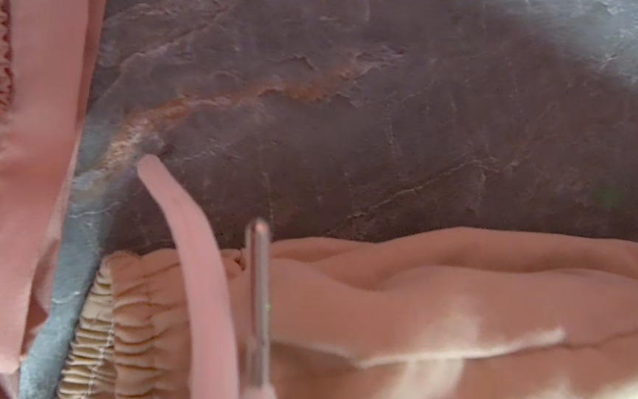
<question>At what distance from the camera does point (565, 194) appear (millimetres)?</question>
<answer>211 millimetres from the camera.</answer>
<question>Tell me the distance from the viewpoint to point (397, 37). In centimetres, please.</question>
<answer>It's roughly 16.6 centimetres from the lens.</answer>
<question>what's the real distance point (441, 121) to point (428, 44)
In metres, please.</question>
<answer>Straight line: 0.025 metres.</answer>
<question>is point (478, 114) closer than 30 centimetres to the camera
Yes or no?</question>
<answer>yes</answer>
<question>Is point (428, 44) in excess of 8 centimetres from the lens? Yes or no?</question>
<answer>yes</answer>
